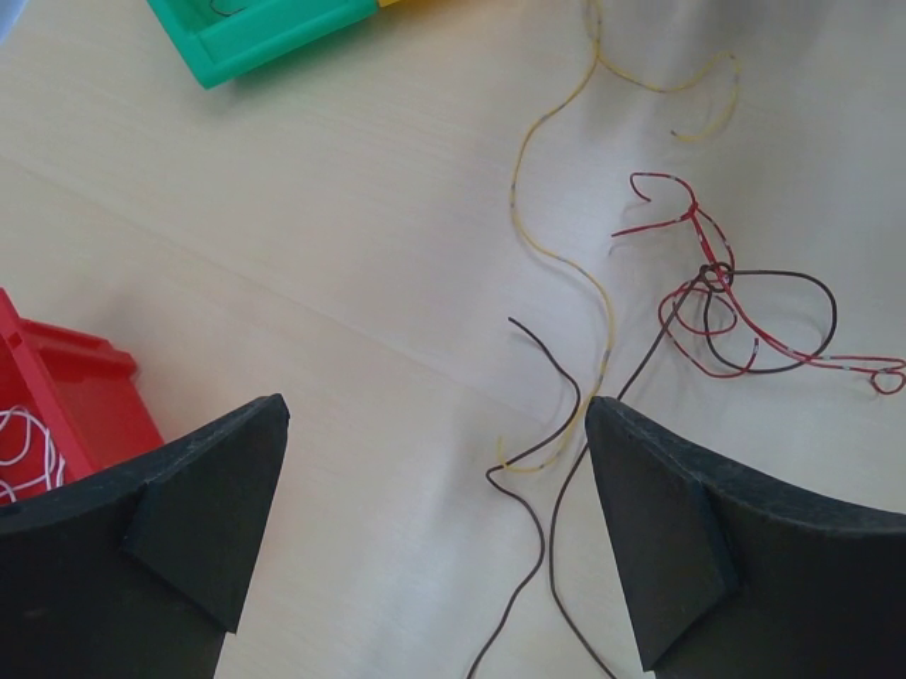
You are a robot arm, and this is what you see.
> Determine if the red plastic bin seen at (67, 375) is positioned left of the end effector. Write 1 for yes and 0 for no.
1
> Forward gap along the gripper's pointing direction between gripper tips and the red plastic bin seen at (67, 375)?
That'd be 84 millimetres.
